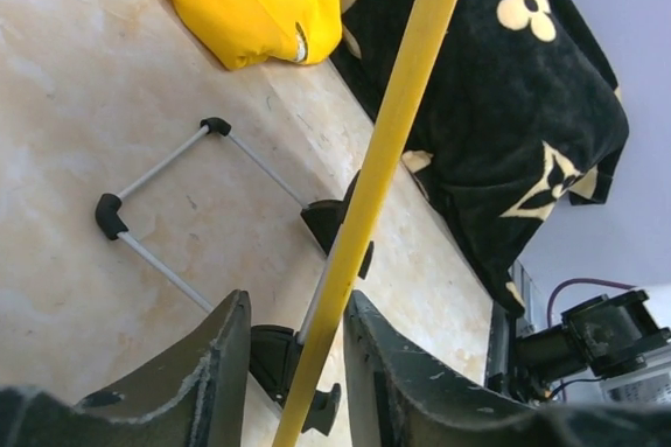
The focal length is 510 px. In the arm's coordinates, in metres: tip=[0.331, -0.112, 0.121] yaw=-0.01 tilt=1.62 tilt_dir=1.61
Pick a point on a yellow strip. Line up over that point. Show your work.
Yellow strip: at (339, 280)
Going straight down, the gripper lands at: (110, 419)
Gap right in the image ≈ -0.013 m, after correcting for the viewing angle (in raw pixels, the point is right of the landing spot)
Gap up in the image ≈ -0.016 m, after correcting for the viewing angle (in raw pixels, the point is above the landing spot)
Image right, in the arm's axes = (cos(yaw), sin(yaw)) = (cos(-0.01), sin(-0.01)) = (1.000, -0.010)
Image up, in the arm's axes = (-sin(yaw), cos(yaw)) = (0.010, 1.000)
Move = gap right × image right + gap up × image up = -0.013 × (1.000, -0.010) + (-0.016) × (0.010, 1.000) = (-0.013, -0.016) m
Target = tip + move = (0.331, -0.112) + (-0.013, -0.016) = (0.318, -0.128) m
Length of the move = √((-0.013)² + (-0.016)²) = 0.021 m
Lined up to begin with (within 0.02 m)? 0.021 ≥ 0.02, so no
